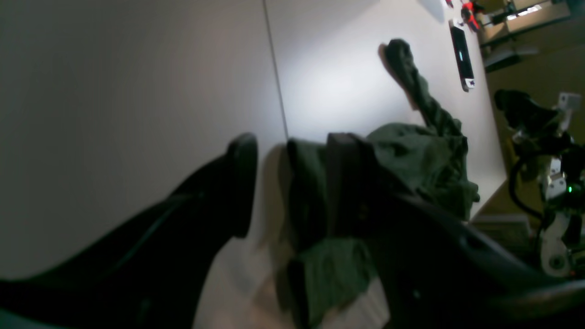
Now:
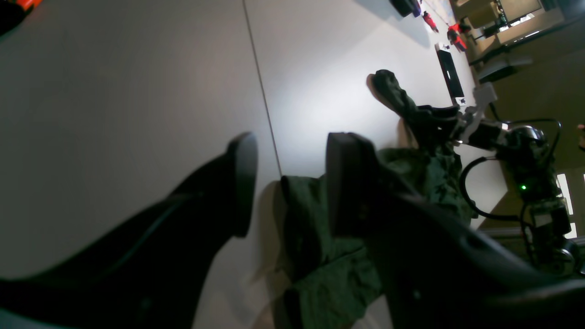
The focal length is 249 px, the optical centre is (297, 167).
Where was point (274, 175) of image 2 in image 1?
[281, 138]
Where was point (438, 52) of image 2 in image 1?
[452, 29]
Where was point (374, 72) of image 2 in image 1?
[387, 41]
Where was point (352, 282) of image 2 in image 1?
[357, 256]
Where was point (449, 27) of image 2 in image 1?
[464, 5]
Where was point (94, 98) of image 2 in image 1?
[77, 29]
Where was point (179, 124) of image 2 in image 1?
[177, 71]
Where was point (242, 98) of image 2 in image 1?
[248, 50]
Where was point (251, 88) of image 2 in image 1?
[258, 41]
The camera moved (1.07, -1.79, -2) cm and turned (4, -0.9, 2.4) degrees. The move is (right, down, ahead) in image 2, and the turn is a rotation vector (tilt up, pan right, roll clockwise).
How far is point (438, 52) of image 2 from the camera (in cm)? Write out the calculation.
In image 1: (452, 29)
Lens distortion: small
With the camera's turn undone = (452, 29) rotated by (-4, 0.9, -2.4) degrees = (446, 44)
Parallax in x = 446 - 438 = 8 px, too small to triangulate
Depth by eye ≈ 76.4 cm
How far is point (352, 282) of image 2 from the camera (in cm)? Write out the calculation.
In image 1: (357, 256)
Lens distortion: small
With the camera's turn undone = (357, 256) rotated by (-4, 0.9, -2.4) degrees = (367, 274)
Parallax in x = 367 - 352 = 15 px
Pixels from centre = 367 - 297 = 70 px
Depth = (focal length * move right - pixels from centre * move ahead) / parallax = (249 * 1.07 - 70 * (-2)) / 15 = (266.43 - (-140)) / 15 = 406.43 / 15 = 27.1 cm
